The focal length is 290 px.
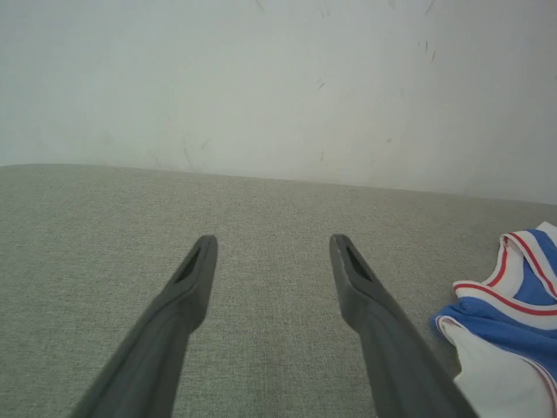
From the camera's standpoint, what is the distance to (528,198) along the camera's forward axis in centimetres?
65.3

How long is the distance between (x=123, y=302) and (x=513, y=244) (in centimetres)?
41.3

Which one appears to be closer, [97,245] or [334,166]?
[97,245]

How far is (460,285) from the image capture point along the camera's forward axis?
0.248 metres

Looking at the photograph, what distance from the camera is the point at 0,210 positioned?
0.299 metres

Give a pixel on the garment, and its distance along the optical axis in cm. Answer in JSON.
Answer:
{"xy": [552, 313], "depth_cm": 24.6}

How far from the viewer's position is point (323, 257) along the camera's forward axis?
28.2 cm

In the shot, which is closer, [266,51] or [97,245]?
[97,245]

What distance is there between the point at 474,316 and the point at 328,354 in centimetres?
12.7

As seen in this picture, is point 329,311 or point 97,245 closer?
point 329,311

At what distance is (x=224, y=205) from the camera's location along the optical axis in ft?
1.134

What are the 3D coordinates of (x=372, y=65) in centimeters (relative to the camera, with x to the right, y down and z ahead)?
(15.7, -24.1, 47.2)

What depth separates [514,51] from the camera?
1.527 feet

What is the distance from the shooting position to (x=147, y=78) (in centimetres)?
46.7

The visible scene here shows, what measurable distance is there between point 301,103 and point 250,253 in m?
0.331

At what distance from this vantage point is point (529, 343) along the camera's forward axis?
0.212 m

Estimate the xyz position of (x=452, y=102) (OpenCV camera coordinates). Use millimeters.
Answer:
(319, -196, 513)

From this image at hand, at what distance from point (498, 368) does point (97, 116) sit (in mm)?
622
